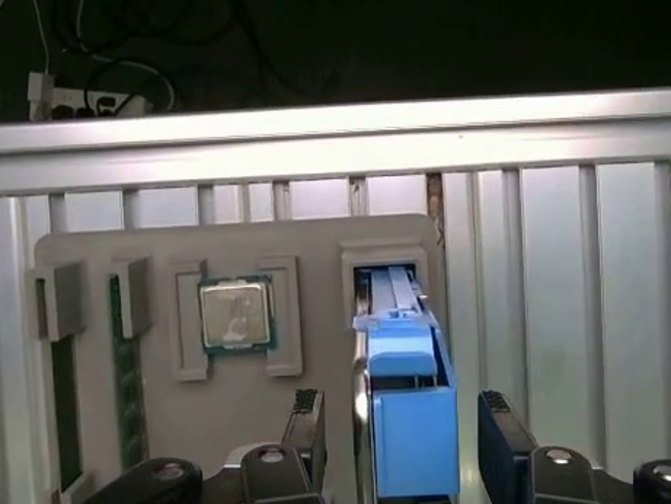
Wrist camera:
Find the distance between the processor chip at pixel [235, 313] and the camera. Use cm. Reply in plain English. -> The processor chip at pixel [235, 313] sits 28.2 centimeters from the camera.
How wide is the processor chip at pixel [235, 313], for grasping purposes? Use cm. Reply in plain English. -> The real-world width of the processor chip at pixel [235, 313] is close to 3.5 centimeters.
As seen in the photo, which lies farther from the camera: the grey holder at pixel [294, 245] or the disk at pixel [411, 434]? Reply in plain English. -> Comparing how far the grey holder at pixel [294, 245] and the disk at pixel [411, 434] are from the camera, the farther is the grey holder.
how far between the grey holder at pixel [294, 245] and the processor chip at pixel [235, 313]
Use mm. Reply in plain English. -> The segment joining the grey holder at pixel [294, 245] and the processor chip at pixel [235, 313] has a length of 44 millimeters.
